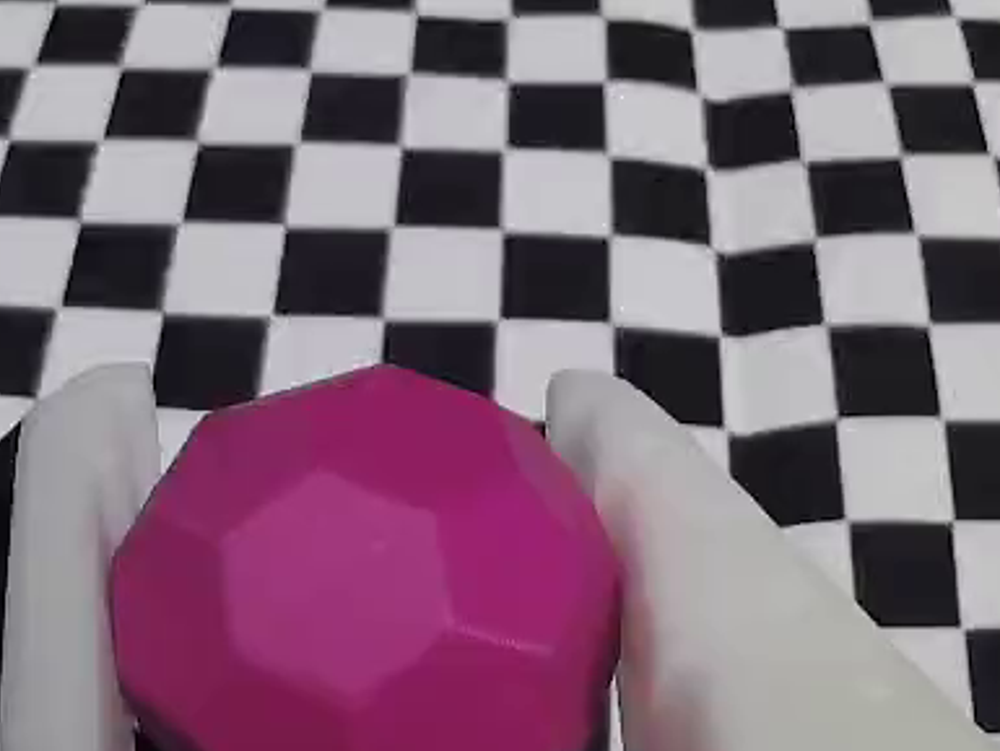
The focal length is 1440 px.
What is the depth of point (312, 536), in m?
0.083
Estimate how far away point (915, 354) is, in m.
0.239
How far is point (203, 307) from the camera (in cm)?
25.3
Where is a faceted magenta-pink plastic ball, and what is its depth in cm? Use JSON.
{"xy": [367, 572], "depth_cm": 8.2}
